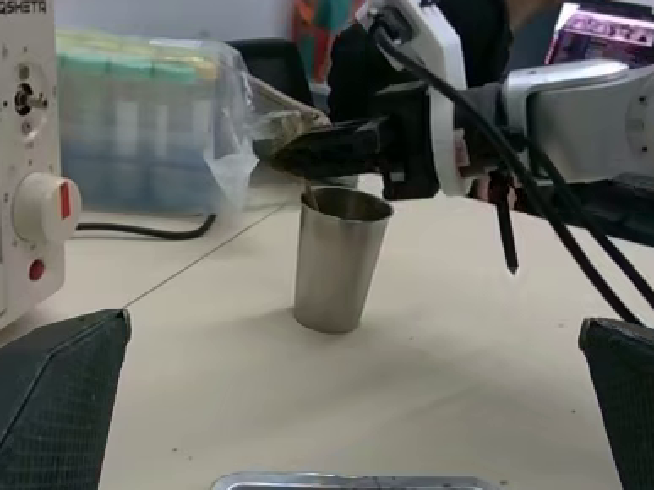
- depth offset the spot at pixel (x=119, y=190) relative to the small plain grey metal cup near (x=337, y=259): 17 cm
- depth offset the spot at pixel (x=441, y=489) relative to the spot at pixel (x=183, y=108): -27 cm
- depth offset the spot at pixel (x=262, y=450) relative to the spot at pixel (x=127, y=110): -23 cm
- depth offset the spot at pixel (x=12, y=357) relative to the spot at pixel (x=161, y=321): -36 cm
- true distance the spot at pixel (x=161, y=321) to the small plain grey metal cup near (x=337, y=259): 12 cm
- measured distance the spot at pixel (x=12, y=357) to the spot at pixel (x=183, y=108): 52 cm
